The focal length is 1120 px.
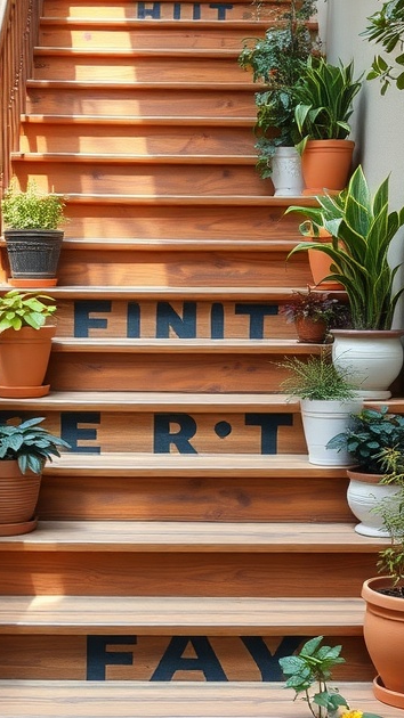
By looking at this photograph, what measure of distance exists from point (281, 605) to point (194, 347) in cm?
91

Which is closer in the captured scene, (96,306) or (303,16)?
(96,306)

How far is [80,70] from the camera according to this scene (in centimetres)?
473

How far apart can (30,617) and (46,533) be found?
0.93 ft

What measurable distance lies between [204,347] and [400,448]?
75 centimetres

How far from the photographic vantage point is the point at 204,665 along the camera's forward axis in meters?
2.55

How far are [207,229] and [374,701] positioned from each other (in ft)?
6.56

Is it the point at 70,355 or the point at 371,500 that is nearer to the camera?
the point at 371,500

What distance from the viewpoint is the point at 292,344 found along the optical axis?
3336 mm

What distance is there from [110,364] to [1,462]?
2.33 feet

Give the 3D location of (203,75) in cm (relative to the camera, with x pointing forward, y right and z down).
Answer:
(482, 1, -120)

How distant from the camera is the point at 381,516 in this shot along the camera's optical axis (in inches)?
107

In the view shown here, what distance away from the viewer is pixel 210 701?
2438mm

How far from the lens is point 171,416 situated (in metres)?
3.17

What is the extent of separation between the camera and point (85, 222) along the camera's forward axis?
3.94 meters

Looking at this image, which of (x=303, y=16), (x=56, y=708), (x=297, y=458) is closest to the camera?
(x=56, y=708)

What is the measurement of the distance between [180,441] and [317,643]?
38.3 inches

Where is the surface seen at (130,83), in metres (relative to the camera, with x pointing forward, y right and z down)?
(4.58, -0.29, -1.11)

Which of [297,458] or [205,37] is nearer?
[297,458]

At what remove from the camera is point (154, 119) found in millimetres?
4334

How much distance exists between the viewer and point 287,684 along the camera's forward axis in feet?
7.65

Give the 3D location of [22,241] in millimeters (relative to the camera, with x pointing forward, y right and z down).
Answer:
(3476, -555, -364)

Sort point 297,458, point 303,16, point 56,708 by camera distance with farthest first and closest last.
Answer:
1. point 303,16
2. point 297,458
3. point 56,708
